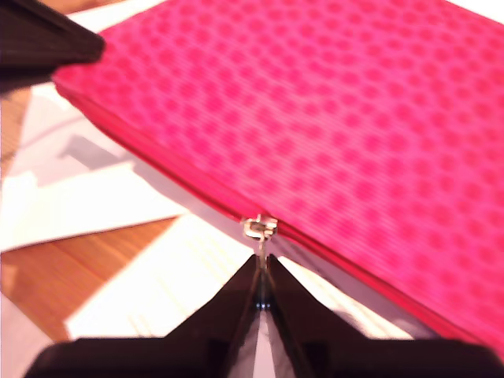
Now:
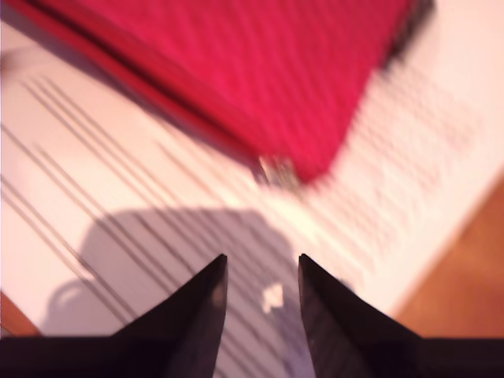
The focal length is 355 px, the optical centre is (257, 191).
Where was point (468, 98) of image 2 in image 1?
out of view
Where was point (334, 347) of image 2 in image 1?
on the gripper
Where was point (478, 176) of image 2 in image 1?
out of view
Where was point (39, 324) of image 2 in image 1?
out of view
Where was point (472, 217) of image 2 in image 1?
out of view
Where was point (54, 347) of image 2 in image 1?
on the gripper
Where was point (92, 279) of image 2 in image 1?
out of view
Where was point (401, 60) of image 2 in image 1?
out of view
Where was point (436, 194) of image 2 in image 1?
out of view
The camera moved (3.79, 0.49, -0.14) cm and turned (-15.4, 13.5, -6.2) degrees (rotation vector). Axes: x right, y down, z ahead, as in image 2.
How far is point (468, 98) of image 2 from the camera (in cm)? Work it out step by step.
Same point in image 1: out of view, so can't triangulate
Estimated depth ≈ 16.5 cm
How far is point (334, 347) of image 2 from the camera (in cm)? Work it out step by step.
Same point in image 1: it moves with the camera, so can't triangulate
Estimated depth ≈ 9.1 cm
